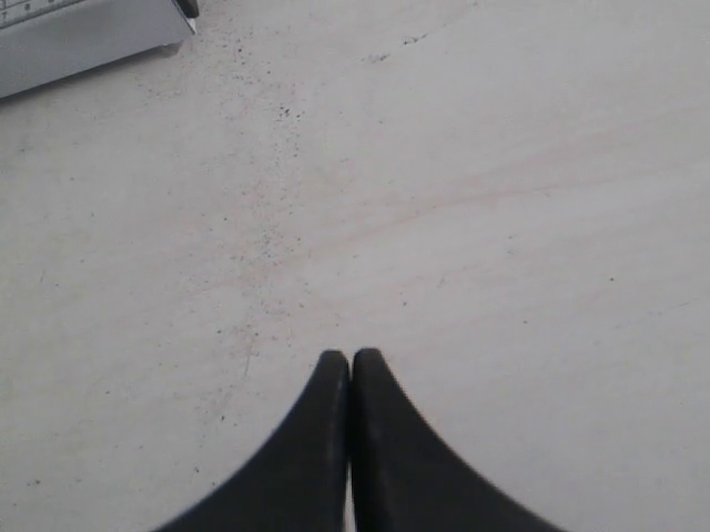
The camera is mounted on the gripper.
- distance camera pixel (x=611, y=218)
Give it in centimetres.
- about 18.7 centimetres
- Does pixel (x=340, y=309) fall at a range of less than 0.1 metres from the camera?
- no
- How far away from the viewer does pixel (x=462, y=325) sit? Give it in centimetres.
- about 18.5 centimetres
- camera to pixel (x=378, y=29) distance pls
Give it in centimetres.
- about 22.8 centimetres
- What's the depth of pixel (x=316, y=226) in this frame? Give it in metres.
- about 0.206 metres
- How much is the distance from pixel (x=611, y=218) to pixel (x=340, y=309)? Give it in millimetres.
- about 98 millimetres
